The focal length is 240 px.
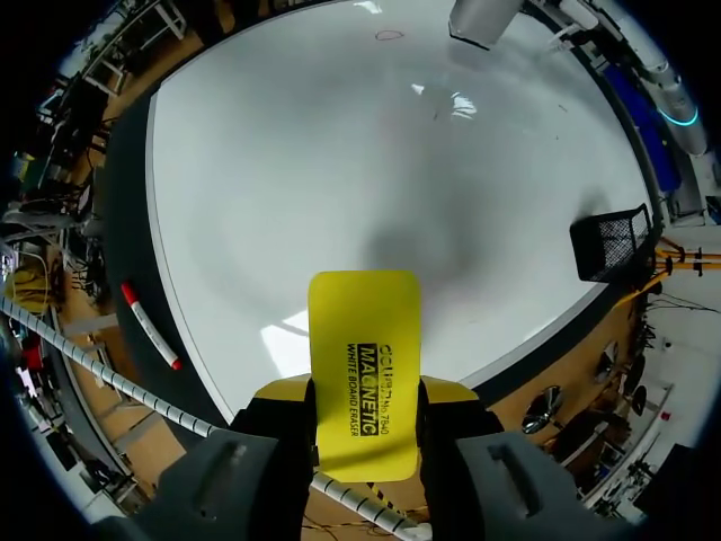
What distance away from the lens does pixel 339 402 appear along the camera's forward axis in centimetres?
8.7

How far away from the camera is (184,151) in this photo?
19.1 centimetres

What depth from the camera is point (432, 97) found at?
0.638 ft

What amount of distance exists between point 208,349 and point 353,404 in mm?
199

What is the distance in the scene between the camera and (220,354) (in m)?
0.202

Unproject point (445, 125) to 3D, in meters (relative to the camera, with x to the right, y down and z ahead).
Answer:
(0.080, -0.152, 0.196)

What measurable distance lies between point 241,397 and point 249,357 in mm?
53

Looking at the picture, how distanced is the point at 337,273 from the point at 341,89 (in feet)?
0.717

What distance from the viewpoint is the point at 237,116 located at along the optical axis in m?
0.191

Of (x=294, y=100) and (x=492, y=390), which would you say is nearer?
(x=294, y=100)

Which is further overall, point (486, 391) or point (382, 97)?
point (486, 391)

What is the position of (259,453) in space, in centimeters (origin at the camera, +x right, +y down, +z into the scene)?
(-2.9, 4.9, 4.7)

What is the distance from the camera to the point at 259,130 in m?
0.193

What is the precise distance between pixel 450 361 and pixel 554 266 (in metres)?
0.161

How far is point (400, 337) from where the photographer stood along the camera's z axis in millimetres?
91

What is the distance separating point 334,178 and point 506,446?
21.4cm

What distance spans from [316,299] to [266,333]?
13.9 centimetres

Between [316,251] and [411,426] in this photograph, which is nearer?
[411,426]

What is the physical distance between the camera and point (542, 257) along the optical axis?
0.671 ft

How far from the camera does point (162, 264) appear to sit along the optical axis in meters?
0.196

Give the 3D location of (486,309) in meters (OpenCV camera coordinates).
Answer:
(0.114, 0.032, 0.206)
